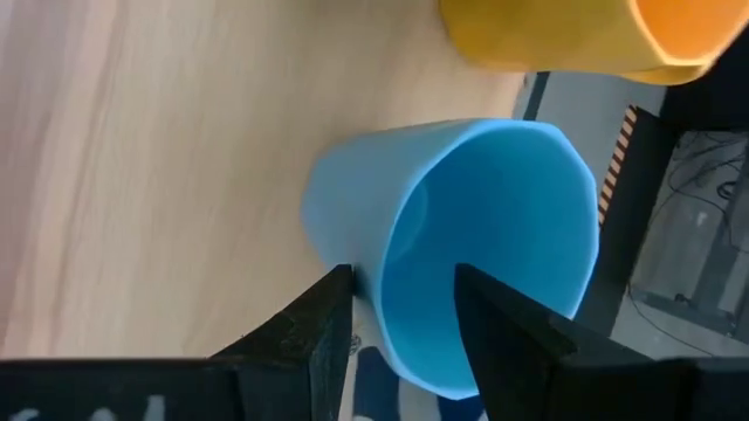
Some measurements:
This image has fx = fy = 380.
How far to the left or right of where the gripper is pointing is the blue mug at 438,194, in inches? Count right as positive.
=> 0.8
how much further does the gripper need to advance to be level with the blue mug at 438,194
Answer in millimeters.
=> 76
